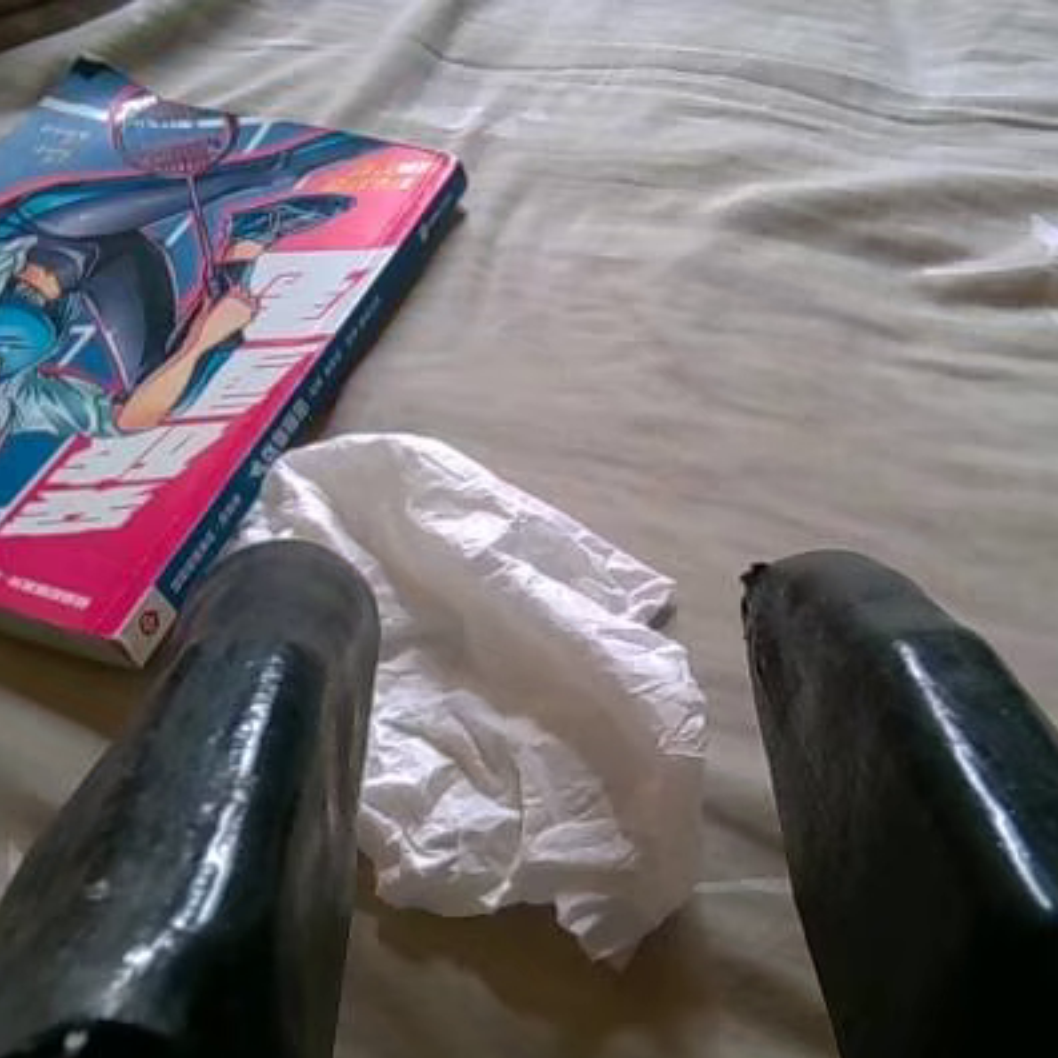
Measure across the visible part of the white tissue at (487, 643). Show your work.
True size ~ 13.6 cm
Edges: (404, 435), (616, 961)
Size in pixels = sqrt((616 - 404)**2 + (961 - 435)**2) = 567 px
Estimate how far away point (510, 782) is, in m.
0.227
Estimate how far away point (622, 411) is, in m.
0.306
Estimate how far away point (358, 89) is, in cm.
39.7
